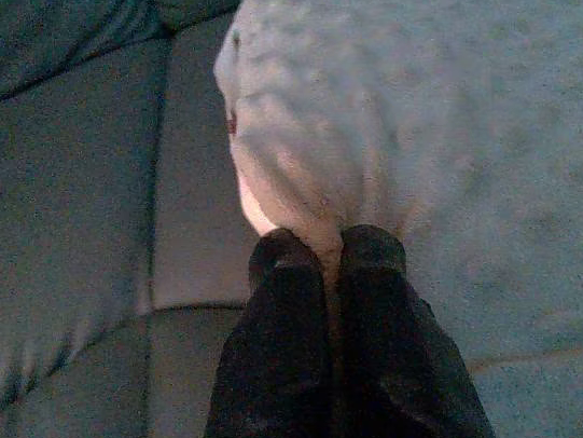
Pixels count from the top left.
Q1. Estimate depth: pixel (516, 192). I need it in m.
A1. 0.114 metres

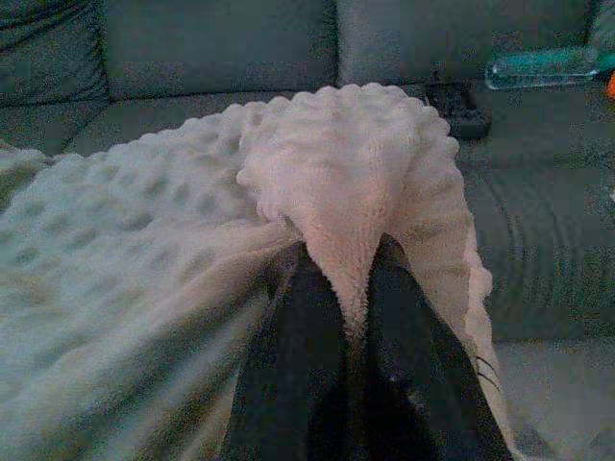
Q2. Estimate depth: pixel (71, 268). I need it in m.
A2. 0.124 metres

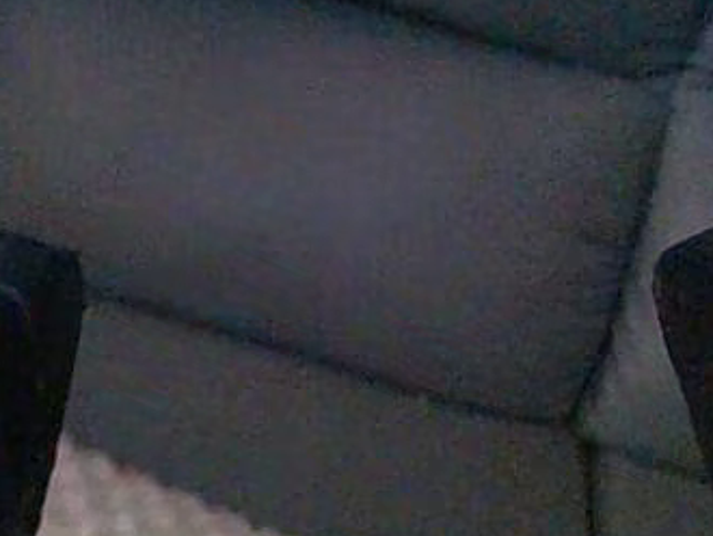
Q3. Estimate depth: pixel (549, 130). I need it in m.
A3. 0.587 metres

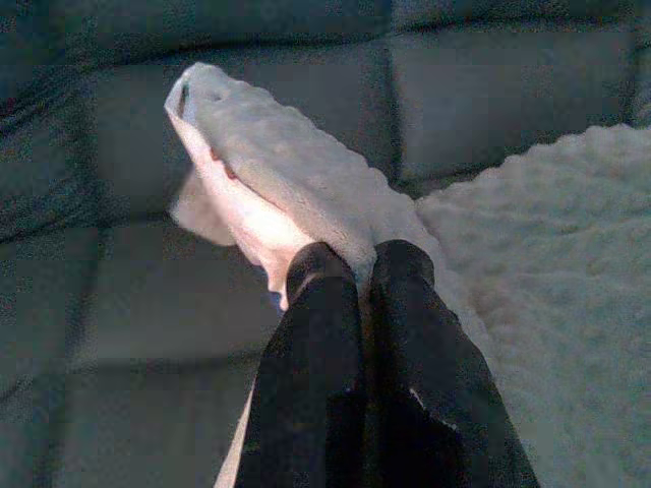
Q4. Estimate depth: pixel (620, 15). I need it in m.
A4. 0.841 metres

